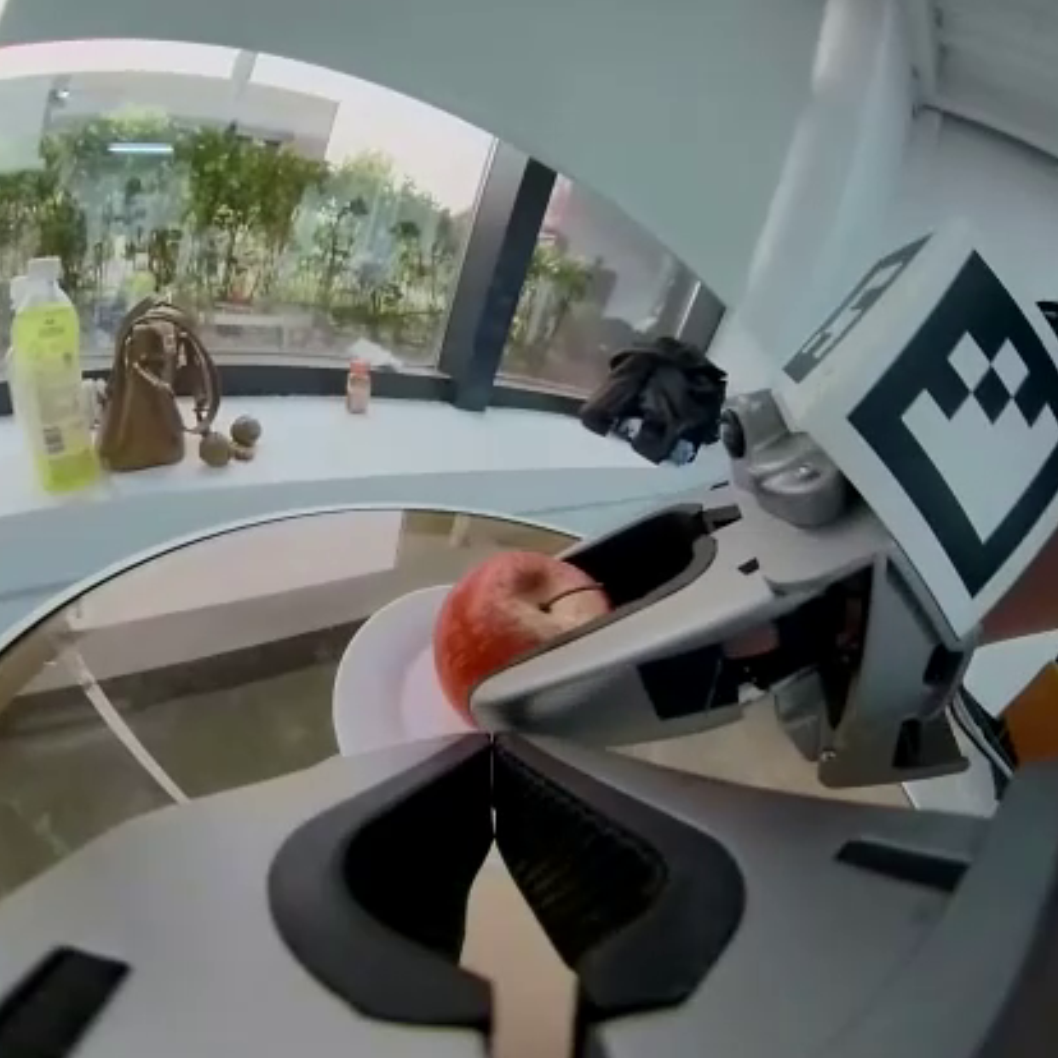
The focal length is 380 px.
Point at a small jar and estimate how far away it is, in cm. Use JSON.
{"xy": [359, 374], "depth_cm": 64.6}
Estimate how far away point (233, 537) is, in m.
0.24
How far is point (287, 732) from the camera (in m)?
0.16
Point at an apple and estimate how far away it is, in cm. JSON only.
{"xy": [499, 624], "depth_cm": 14.0}
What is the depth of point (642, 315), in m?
1.21
